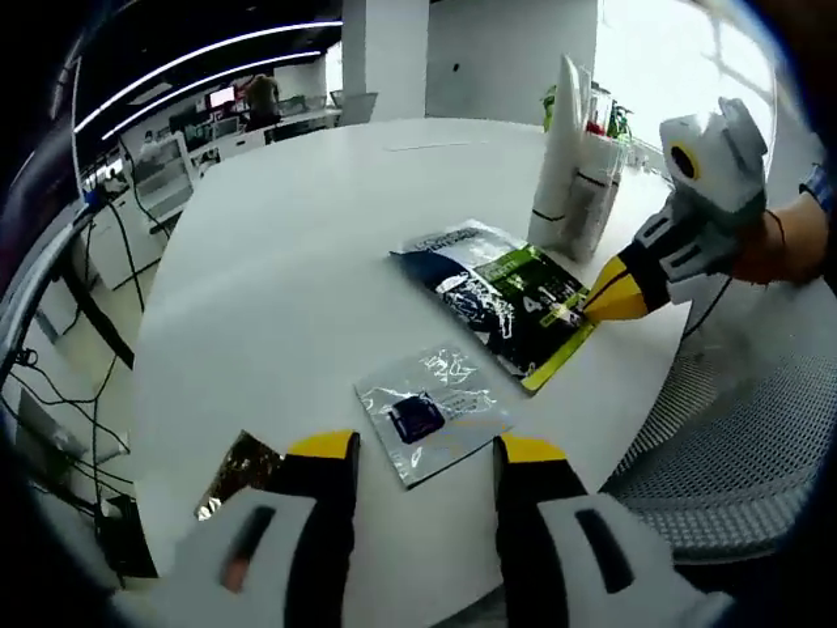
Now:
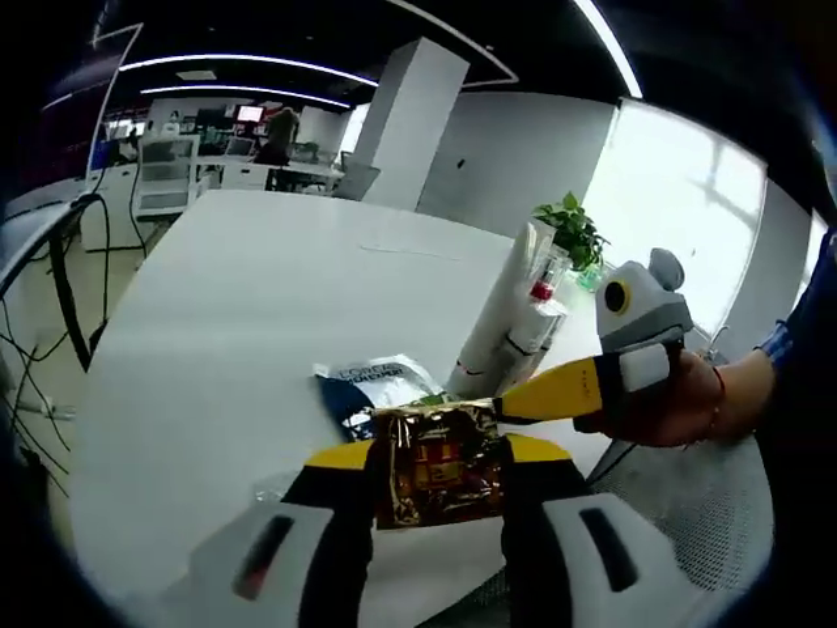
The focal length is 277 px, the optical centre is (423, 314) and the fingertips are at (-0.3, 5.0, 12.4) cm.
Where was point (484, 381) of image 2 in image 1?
[567, 224]
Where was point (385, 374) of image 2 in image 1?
[463, 238]
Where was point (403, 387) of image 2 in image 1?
[487, 246]
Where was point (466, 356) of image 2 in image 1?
[541, 202]
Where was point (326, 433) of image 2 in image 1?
[418, 305]
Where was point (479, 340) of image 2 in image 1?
[551, 183]
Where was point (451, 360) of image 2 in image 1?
[525, 215]
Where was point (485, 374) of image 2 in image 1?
[566, 218]
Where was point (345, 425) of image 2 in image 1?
[439, 291]
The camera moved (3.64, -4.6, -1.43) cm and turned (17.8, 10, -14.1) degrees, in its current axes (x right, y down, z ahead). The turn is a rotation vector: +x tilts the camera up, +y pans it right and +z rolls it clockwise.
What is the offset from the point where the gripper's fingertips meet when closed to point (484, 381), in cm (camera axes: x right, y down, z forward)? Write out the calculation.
In image 1: (567, 224)
Lens distortion: too large to triangulate
Depth ~ 26.6 cm
Right of the camera ~ 6.1 cm
Down from the camera ~ 6.7 cm
From the fingertips = (right, down, depth) - fingertips = (6.1, 6.7, 26.6) - (-0.3, 5.0, 12.4) = (6.4, 1.7, 14.2) cm
Between the fingers? no
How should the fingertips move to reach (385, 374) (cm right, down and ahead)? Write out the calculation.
In image 1: (463, 238)
Lens distortion: too large to triangulate
Depth ~ 26.6 cm
Right of the camera = (x - centre x) * depth / focal length = (385 - 423) * 26.6 / 277 = -3.6 cm
Down from the camera = (y - centre y) * depth / focal length = (374 - 314) * 26.6 / 277 = 5.8 cm
From the fingertips = (right, down, depth) - fingertips = (-3.6, 5.8, 26.6) - (-0.3, 5.0, 12.4) = (-3.3, 0.8, 14.2) cm
Between the fingers? no
